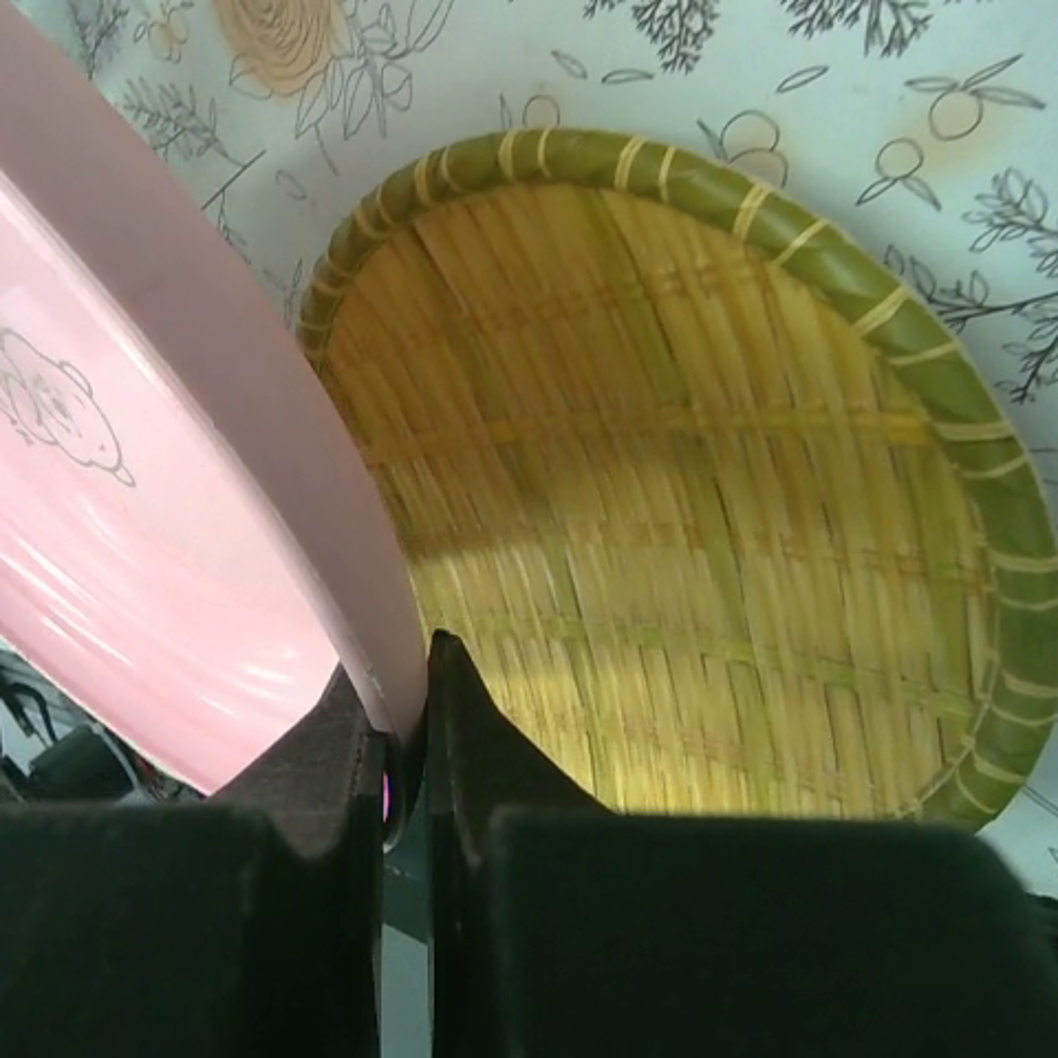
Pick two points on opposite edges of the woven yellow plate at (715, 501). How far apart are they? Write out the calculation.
Actual size: about 15.6 cm
Opposite edges: (417, 166), (986, 819)
Size in the image = sqrt((986 - 417)^2 + (819 - 166)^2) = 866 px
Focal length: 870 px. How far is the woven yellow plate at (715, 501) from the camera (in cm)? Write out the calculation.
Depth = focal length * actual size / size in the image = 870 * 15.6 / 866 = 15.7 cm
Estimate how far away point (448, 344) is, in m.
0.194
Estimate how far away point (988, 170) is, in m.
0.123
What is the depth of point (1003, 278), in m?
0.128
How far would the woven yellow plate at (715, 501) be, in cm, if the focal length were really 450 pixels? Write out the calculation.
Depth = focal length * actual size / size in the image = 450 * 15.6 / 866 = 8.1 cm
